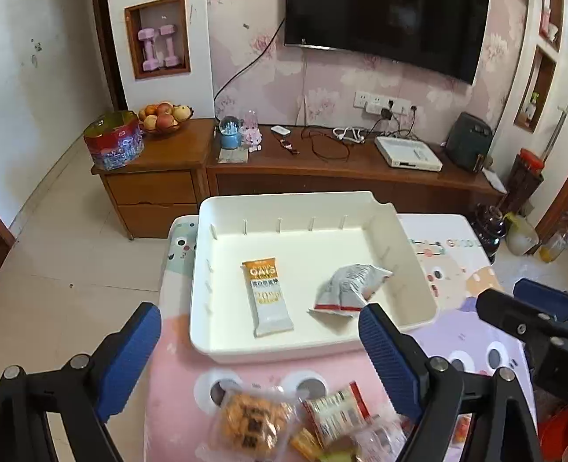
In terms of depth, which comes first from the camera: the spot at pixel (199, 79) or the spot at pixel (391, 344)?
That would be the spot at pixel (391, 344).
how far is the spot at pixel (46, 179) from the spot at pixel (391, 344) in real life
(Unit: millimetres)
Around 2353 mm, point to point.
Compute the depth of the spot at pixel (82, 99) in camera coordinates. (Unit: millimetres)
The spot at pixel (82, 99) sits about 1761 mm away.
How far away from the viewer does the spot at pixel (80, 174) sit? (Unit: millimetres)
Estimated at 1607 mm.
